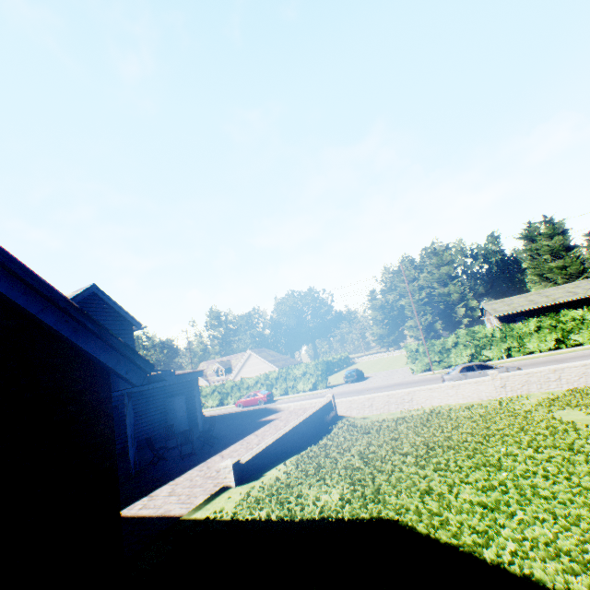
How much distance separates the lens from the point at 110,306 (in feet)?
56.7

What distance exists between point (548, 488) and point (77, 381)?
7600 mm

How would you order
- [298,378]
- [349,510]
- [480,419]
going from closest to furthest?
[349,510], [480,419], [298,378]

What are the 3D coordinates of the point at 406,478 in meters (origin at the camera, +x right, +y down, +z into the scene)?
(2.49, 4.12, 6.61)

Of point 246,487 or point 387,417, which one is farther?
point 387,417

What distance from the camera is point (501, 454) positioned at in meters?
6.88

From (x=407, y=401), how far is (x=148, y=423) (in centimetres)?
1569

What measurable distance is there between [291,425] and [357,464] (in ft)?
15.3

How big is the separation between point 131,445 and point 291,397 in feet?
83.0

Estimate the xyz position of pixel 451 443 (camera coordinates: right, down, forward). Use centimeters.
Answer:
(455, 433, 859)

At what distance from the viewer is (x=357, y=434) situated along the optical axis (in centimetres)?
1258

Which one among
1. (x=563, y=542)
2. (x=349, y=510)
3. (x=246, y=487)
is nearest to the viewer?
(x=563, y=542)

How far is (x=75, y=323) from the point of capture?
3.48 m

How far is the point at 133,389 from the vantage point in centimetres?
1186

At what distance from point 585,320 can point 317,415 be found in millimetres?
28823

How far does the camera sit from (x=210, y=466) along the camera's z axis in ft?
34.1

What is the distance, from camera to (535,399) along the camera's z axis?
14438mm

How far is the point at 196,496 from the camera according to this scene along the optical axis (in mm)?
7941

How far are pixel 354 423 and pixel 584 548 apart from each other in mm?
11329

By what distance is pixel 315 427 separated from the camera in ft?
47.7

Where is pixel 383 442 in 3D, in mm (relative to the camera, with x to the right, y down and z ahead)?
(3044, 5063, 10094)

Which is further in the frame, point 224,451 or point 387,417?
point 387,417

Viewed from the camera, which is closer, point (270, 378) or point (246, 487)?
point (246, 487)
